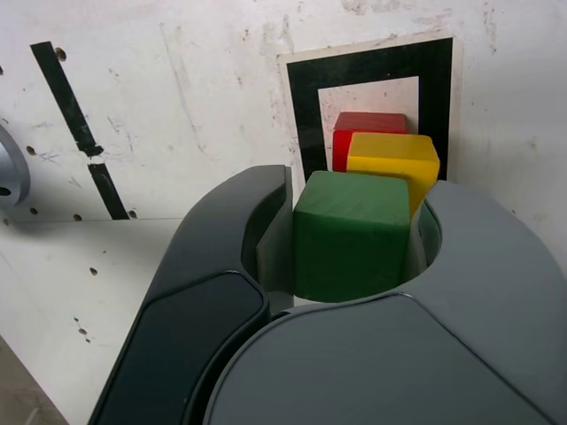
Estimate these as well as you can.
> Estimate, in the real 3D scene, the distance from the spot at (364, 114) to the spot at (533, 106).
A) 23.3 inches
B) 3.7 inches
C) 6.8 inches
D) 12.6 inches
B) 3.7 inches
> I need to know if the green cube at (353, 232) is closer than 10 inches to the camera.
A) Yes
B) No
A) Yes
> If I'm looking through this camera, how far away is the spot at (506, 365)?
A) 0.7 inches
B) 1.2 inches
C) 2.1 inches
C) 2.1 inches
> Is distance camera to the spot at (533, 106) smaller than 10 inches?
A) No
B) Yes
B) Yes
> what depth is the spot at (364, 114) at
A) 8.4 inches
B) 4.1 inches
A) 8.4 inches
